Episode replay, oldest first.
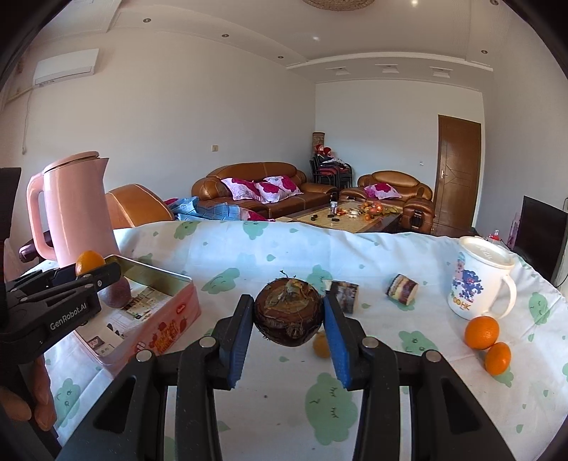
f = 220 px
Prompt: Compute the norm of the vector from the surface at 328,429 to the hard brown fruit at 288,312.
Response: 0.11 m

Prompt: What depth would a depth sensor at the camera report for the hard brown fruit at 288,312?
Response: 0.11 m

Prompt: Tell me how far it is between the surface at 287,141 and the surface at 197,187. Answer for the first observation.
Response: 2.03 m

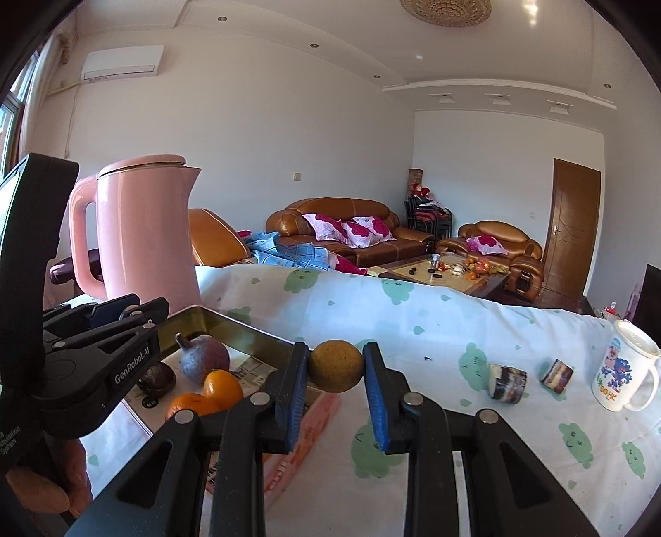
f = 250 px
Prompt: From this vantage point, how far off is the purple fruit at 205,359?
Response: 0.20 m

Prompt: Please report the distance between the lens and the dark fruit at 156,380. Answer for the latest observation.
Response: 0.18 m

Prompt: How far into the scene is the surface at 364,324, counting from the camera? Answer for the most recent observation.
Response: 0.32 m

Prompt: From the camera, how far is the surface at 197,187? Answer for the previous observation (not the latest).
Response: 2.47 m

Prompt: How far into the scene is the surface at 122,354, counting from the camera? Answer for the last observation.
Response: 0.08 m

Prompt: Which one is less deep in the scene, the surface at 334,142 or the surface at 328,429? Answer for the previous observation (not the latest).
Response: the surface at 328,429

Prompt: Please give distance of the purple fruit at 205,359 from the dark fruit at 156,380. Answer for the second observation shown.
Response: 0.06 m

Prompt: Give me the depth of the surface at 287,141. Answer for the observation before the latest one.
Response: 3.69 m

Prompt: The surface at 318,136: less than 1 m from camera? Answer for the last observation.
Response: no

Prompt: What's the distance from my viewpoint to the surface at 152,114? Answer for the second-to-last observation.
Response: 1.81 m

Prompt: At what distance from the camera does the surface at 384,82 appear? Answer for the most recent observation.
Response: 2.96 m

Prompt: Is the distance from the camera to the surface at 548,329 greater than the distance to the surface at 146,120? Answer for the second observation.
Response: no

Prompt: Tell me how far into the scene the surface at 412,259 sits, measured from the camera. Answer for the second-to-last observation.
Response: 0.31 m

